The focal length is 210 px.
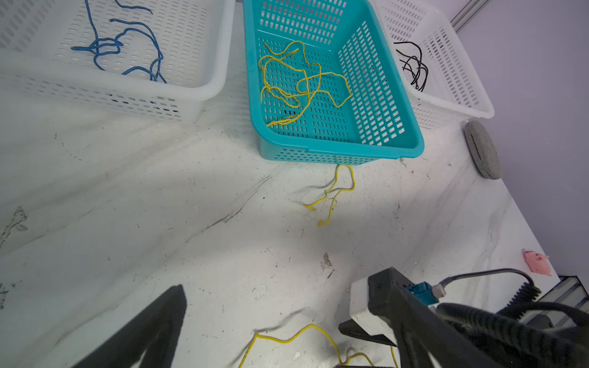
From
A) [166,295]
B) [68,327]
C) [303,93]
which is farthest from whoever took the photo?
[303,93]

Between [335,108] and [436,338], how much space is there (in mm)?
405

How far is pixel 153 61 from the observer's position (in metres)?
0.311

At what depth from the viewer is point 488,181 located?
530 millimetres

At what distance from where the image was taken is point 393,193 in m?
0.399

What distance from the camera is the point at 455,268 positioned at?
383 millimetres

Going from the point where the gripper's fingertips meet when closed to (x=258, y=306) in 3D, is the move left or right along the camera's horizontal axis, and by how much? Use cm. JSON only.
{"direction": "left", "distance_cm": 3.7}

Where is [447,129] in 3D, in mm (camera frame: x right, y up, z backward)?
(421, 128, -552)

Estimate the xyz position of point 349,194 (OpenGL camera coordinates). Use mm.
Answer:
(105, -22, -362)

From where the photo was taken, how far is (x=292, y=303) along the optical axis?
10.50 inches

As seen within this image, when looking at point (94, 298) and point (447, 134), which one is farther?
point (447, 134)

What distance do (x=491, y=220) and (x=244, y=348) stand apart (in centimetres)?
57.7

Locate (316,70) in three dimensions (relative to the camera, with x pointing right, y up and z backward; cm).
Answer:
(5.8, 22.3, -44.8)

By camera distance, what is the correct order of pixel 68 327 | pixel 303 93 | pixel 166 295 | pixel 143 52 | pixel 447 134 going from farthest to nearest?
1. pixel 447 134
2. pixel 303 93
3. pixel 143 52
4. pixel 68 327
5. pixel 166 295

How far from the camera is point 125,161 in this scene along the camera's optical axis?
261mm

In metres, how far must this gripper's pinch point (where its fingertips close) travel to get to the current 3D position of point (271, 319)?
0.192

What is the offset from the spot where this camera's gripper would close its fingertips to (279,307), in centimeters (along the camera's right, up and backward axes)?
(-1.2, -9.7, -16.6)

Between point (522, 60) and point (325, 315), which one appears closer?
point (325, 315)

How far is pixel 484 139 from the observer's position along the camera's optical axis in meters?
0.529

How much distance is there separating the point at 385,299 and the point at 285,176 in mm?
213

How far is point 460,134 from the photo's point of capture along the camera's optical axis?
0.569 metres

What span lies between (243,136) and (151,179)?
0.454 ft

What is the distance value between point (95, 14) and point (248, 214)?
0.364 meters

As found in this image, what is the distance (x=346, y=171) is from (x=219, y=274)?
0.846 ft

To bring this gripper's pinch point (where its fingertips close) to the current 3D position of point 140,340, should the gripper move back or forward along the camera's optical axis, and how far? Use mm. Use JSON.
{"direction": "back", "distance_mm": 26}

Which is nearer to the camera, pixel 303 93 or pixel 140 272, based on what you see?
pixel 140 272

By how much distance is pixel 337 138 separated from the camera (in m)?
0.397
